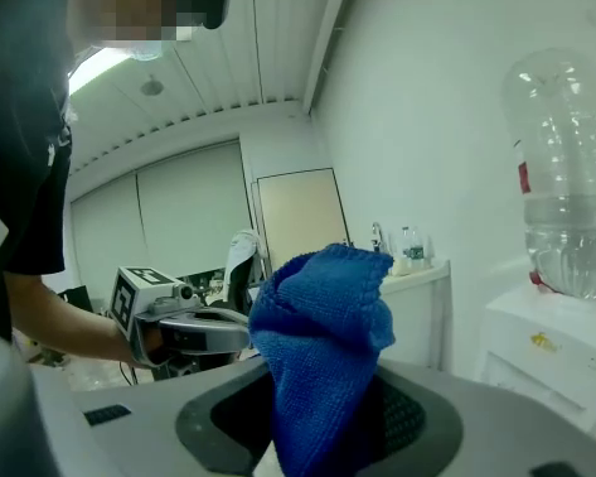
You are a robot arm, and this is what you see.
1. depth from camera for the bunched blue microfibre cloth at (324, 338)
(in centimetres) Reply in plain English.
I'd estimate 7 cm.
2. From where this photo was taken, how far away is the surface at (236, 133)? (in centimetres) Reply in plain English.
About 241 cm.
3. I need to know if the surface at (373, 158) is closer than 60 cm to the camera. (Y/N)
N
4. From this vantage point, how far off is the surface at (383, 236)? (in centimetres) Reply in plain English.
126 cm or so.
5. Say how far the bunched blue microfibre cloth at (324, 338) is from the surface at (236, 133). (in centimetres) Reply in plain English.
About 289 cm, straight-line.
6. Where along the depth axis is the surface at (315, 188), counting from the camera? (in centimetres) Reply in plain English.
232 cm or so.
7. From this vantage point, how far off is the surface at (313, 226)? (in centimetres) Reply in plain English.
That's 229 cm.
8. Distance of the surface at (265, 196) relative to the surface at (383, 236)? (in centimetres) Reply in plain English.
That's roughly 156 cm.
